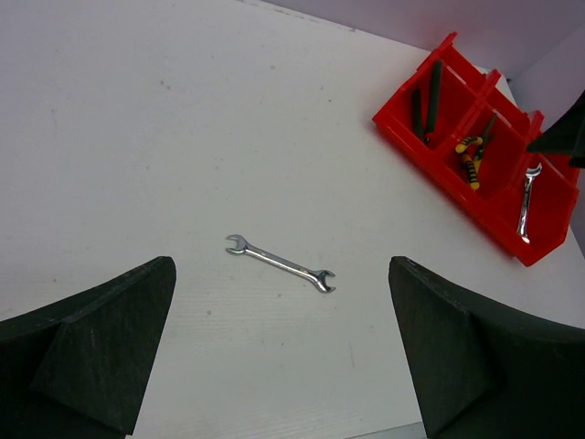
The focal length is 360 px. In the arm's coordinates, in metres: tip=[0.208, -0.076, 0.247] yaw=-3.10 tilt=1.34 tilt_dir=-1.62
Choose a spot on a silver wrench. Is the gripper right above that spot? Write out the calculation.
Silver wrench: pixel (315, 276)
Spot straight below the gripper: (199, 339)
Offset right in the picture ~ 0.135 m
Offset up in the picture ~ 0.082 m
Picture right, in the arm's axes = (cos(yaw), sin(yaw)) = (cos(-3.10), sin(-3.10)) = (-0.999, -0.042)
Picture up, in the arm's axes = (-sin(yaw), cos(yaw)) = (0.042, -0.999)
Move = offset right * picture right + offset up * picture up = 0.135 * (-0.999, -0.042) + 0.082 * (0.042, -0.999) = (-0.131, -0.088) m
Goal = tip + move = (0.208, -0.076) + (-0.131, -0.088) = (0.077, -0.164) m
Distance to move = sqrt((-0.131)**2 + (-0.088)**2) = 0.158 m
Lined up (within 0.02 m)? 0.158 >= 0.02, so no
